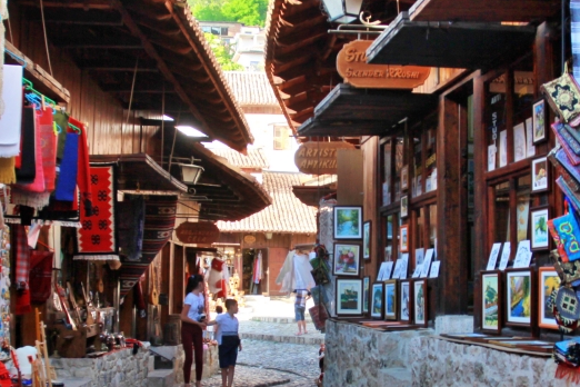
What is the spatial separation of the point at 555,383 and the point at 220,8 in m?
70.2

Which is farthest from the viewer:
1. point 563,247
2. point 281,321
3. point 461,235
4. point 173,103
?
point 281,321

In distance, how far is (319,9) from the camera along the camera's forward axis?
438 inches

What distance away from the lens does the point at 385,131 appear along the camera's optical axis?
468 inches

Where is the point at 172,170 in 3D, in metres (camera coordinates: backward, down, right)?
(-15.82, -0.39, -2.04)

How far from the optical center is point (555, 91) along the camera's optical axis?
603 cm

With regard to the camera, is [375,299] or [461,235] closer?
[461,235]

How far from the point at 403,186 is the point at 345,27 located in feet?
7.78

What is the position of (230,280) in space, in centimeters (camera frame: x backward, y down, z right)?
(-3418, 334, -226)

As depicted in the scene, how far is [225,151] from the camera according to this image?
3052 centimetres

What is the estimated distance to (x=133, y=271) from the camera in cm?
1379

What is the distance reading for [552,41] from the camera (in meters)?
6.99

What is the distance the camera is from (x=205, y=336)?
15.8 metres

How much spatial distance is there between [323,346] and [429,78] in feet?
14.0

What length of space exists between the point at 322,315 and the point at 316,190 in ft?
20.4

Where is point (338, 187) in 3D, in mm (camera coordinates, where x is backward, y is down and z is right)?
(-13500, -87, 732)

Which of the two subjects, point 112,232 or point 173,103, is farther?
point 173,103

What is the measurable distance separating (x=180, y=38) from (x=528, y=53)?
420 centimetres

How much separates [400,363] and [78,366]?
11.3 feet

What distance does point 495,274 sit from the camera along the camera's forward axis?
7.84 meters

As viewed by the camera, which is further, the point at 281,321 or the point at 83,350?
the point at 281,321

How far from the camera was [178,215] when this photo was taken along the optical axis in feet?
56.3

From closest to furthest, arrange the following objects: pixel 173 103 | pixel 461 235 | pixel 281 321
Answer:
1. pixel 461 235
2. pixel 173 103
3. pixel 281 321
